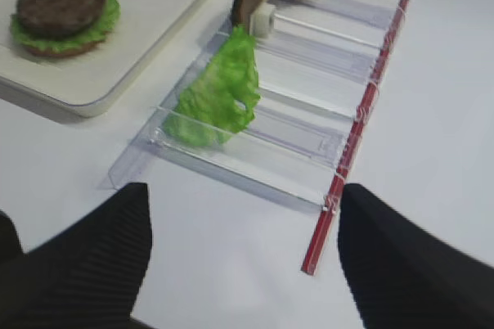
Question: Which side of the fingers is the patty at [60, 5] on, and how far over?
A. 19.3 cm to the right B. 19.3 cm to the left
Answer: B.

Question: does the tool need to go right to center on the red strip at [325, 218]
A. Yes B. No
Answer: A.

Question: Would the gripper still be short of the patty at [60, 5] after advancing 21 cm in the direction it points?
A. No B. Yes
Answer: B.

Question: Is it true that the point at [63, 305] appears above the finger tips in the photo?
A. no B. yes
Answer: A.

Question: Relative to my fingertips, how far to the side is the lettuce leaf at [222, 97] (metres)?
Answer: 0.019 m to the left

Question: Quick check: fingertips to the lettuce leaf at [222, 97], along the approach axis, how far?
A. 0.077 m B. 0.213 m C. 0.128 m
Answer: B.

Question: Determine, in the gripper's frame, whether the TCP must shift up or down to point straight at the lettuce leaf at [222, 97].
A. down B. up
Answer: A.

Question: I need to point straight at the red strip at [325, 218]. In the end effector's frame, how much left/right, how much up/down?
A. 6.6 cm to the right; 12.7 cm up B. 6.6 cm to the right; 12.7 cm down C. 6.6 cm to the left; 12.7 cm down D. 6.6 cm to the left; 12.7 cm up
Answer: B.

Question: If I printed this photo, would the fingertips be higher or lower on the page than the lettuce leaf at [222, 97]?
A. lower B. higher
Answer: A.

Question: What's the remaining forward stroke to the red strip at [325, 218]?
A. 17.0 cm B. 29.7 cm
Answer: A.

